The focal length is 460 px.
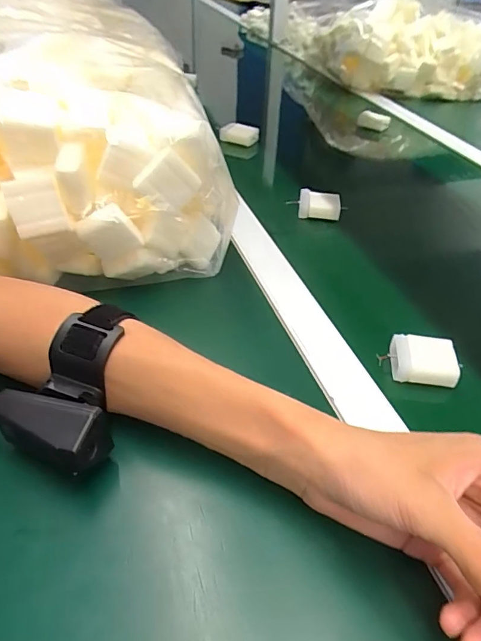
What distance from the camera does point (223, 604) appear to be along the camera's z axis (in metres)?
0.224

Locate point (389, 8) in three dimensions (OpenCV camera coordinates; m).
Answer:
(0.316, -0.648, 1.015)

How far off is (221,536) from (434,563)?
0.116 m

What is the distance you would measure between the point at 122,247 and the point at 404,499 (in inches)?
11.77

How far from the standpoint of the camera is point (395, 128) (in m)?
1.033

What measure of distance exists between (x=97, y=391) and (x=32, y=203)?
0.155m

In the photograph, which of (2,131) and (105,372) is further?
(2,131)

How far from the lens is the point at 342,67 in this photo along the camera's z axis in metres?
0.998

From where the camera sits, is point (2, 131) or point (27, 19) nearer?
point (2, 131)

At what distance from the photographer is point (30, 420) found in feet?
0.876

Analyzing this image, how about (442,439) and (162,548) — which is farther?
(162,548)

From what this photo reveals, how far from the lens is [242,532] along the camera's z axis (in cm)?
25.1

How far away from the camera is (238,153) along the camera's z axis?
0.765 meters

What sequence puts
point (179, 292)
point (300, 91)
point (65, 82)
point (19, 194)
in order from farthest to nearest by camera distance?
point (300, 91)
point (179, 292)
point (65, 82)
point (19, 194)

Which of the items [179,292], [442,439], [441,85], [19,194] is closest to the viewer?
[442,439]

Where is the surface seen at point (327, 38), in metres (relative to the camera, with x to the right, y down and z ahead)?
(0.189, -0.593, 1.035)

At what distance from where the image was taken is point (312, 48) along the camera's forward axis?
112.5 centimetres

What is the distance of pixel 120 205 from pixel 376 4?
880 millimetres

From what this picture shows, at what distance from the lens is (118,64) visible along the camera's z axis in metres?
0.435

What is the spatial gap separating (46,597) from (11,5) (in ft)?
1.801

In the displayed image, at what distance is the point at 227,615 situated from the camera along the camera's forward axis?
0.723ft

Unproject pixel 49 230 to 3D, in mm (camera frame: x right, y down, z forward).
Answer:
(-141, -64, 363)

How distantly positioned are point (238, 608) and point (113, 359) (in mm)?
156
